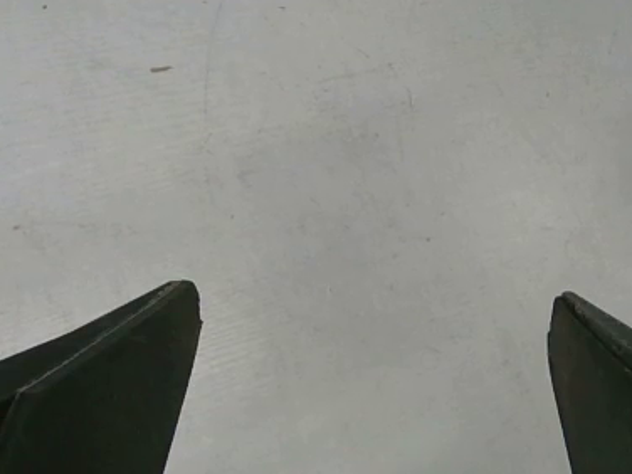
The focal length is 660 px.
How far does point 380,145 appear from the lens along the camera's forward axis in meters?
0.421

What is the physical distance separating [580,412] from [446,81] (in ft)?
1.165

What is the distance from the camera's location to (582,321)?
0.118 meters

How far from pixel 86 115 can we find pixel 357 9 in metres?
0.187

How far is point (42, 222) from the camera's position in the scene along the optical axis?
14.87 inches

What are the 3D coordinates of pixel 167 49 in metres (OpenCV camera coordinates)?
(-0.090, -0.116, 0.417)

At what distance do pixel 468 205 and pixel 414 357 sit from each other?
0.104 meters

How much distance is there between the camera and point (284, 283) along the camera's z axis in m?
0.387

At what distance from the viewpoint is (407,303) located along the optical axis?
39.4 centimetres

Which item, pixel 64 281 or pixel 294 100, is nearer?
pixel 64 281

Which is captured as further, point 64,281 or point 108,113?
point 108,113

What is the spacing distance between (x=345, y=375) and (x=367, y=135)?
151 millimetres

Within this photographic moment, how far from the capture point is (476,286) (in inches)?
15.87

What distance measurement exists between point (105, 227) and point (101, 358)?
0.287 m

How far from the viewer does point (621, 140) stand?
17.68 inches

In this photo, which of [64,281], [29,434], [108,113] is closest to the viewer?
[29,434]

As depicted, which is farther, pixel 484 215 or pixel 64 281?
pixel 484 215

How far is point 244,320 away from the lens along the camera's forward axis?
0.378 m

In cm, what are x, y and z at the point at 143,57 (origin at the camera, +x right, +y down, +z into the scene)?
(-10.4, -10.9, 41.4)

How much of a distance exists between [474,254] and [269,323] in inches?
5.28

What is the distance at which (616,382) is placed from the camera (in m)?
0.098

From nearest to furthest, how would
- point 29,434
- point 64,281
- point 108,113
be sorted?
point 29,434 → point 64,281 → point 108,113

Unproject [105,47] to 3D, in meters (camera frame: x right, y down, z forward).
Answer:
(-0.126, -0.114, 0.412)
